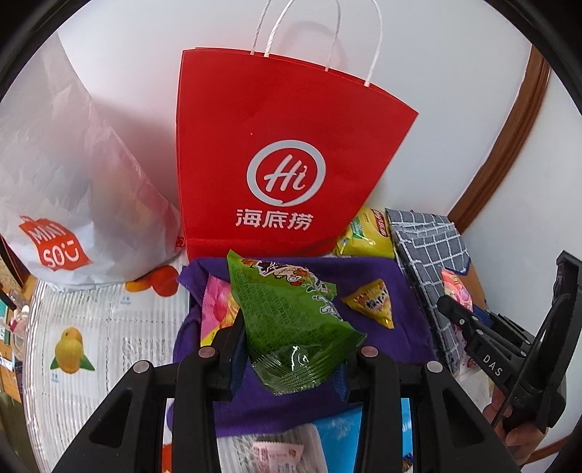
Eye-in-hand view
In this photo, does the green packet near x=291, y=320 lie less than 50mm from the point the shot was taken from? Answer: no
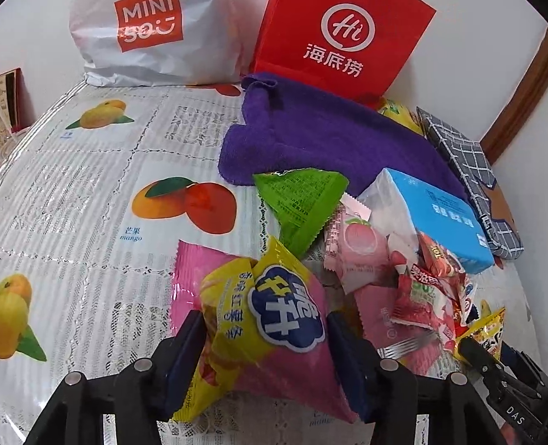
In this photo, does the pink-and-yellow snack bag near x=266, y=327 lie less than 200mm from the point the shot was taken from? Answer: yes
